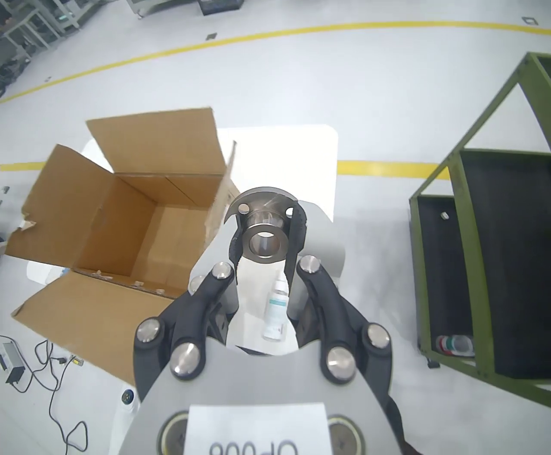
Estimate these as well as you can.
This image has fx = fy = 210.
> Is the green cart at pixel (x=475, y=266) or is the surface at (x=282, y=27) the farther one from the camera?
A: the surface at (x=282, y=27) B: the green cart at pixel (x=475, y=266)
A
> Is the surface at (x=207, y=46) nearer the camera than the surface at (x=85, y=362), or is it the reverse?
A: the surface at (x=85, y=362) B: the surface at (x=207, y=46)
A
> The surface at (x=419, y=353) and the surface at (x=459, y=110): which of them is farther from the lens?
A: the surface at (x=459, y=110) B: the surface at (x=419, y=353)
A
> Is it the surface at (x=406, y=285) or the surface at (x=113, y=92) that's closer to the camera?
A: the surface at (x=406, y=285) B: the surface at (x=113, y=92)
A
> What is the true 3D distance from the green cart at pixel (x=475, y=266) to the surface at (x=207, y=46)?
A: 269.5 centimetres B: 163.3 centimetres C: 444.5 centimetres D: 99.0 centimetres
A
